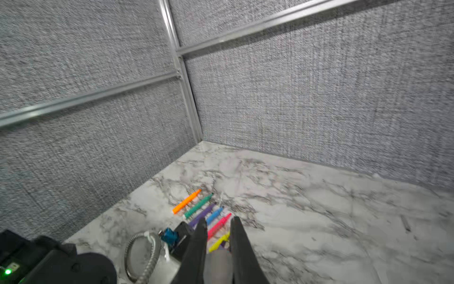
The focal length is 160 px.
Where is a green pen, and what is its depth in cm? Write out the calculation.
Pixel: (205, 199)
Edges: (184, 217), (212, 193)
Span in the image = √((212 - 184)² + (217 - 193)²) = 37 px
True span ≈ 11.5 cm
Distance = focal length × true span / span in the image = 160 × 11.5 / 37 = 49.7 cm
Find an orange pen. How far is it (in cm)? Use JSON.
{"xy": [178, 207], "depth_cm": 53.1}
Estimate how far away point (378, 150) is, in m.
0.494
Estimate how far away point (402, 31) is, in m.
0.377
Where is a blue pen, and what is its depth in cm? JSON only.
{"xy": [213, 216], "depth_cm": 47.2}
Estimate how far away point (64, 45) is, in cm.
52.3
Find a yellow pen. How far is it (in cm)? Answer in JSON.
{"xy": [224, 238], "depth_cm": 7.5}
